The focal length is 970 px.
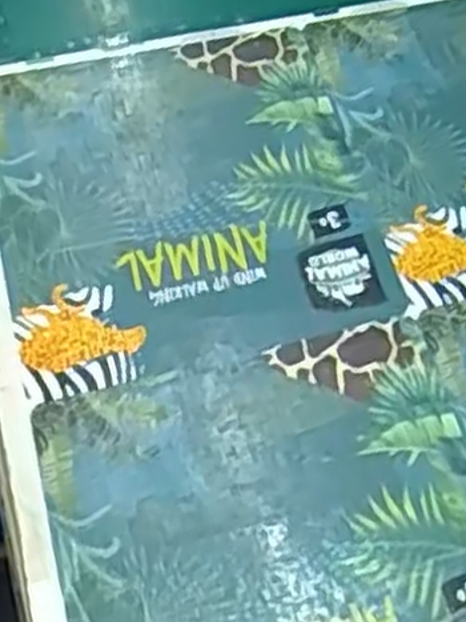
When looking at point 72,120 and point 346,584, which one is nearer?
point 346,584

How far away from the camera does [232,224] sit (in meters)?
0.378

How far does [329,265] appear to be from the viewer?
37.4cm

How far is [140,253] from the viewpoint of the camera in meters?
0.369

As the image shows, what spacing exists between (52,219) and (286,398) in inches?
4.42

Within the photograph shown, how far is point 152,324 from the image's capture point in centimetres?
35.9

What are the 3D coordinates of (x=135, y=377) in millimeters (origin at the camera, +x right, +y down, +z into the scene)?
(-35, 23, 352)

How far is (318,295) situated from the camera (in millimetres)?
370

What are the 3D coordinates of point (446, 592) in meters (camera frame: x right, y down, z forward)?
(0.069, 0.090, 0.334)

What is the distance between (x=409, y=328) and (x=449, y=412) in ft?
0.109

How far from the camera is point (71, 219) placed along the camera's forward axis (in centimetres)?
37.4

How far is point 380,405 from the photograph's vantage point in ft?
1.169

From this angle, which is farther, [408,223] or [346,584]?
[408,223]

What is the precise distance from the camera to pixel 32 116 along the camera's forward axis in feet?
1.274

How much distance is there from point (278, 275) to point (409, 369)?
0.194 feet

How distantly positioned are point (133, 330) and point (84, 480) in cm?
5.5

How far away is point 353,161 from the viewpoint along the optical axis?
0.393 meters

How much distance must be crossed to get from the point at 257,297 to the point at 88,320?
0.063 m

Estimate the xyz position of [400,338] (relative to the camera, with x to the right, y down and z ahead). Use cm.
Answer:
(6.2, 1.0, 36.6)

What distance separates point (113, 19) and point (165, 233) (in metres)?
0.107
